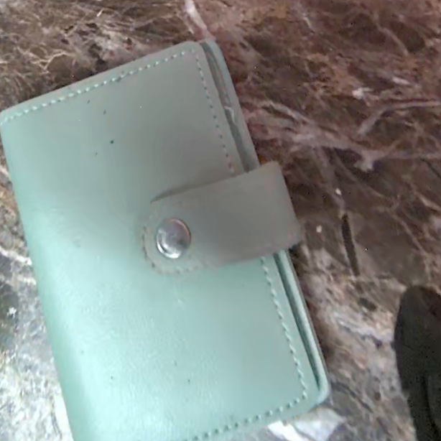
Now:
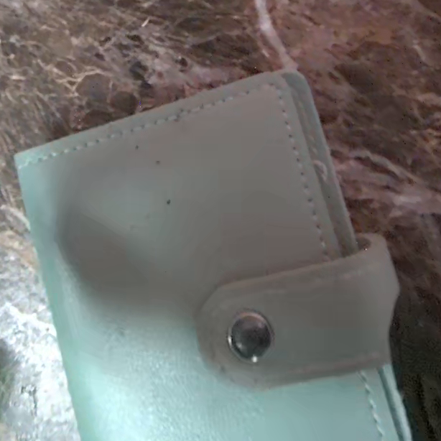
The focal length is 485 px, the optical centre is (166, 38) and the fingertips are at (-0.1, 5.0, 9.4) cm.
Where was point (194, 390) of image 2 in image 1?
[132, 284]
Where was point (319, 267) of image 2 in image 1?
[227, 181]
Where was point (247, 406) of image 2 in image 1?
[173, 293]
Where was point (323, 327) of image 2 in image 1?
[229, 225]
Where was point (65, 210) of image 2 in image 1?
[35, 152]
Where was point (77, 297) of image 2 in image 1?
[44, 217]
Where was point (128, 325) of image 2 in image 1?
[83, 237]
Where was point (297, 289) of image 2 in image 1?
[209, 198]
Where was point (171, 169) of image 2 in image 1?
[114, 116]
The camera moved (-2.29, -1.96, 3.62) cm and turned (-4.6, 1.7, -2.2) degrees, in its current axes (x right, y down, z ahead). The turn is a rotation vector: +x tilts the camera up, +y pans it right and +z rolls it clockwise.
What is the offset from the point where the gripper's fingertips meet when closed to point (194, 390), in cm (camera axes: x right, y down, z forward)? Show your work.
In image 1: (132, 284)
Lens distortion: small
Corrected for the turn = (132, 284) rotated by (4.6, -1.7, 2.2) degrees = (111, 236)
Shift in y = 236 - 390 = -154 px
Pixels from centre = 236 - 38 = 198 px
Depth = (focal length * move down - pixels from centre * move ahead) / shift = (485 * (-1.96) - 198 * 3.62) / (-154) = (-950.6 - 716.76) / (-154) = -1667.36 / (-154) = 10.8 cm
Right of the camera ≈ 0.6 cm
Down from the camera ≈ 7.3 cm
From the fingertips = (right, down, depth) - fingertips = (0.6, 7.3, 10.8) - (-0.1, 5.0, 9.4) = (0.7, 2.3, 1.4) cm
Is that point where the fingertips would close? no
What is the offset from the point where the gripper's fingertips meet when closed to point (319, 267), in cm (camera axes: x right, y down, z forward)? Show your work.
In image 1: (227, 181)
Lens distortion: small
Corrected for the turn = (227, 181) rotated by (4.6, -1.7, 2.2) degrees = (207, 141)
Shift in y = 141 - 267 = -126 px
Pixels from centre = 141 - 38 = 103 px
Depth = (focal length * move down - pixels from centre * move ahead) / shift = (485 * (-1.96) - 103 * 3.62) / (-126) = (-950.6 - 372.86) / (-126) = -1323.46 / (-126) = 10.5 cm
Right of the camera ≈ 3.3 cm
Down from the camera ≈ 4.6 cm
From the fingertips = (right, down, depth) - fingertips = (3.3, 4.6, 10.5) - (-0.1, 5.0, 9.4) = (3.4, -0.4, 1.1) cm
Is that point where the fingertips would close? maybe
